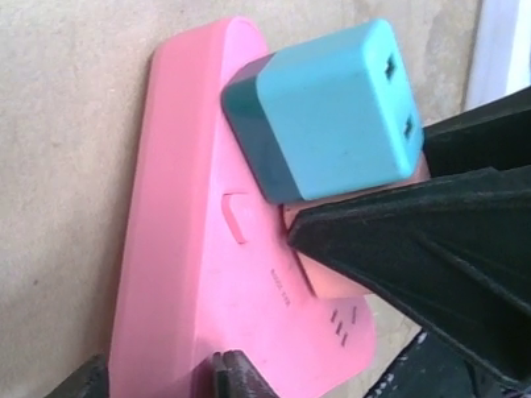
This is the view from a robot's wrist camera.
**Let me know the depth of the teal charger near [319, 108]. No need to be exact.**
15 centimeters.

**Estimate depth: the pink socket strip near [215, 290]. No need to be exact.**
16 centimeters.

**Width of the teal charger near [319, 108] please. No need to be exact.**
5 centimeters.

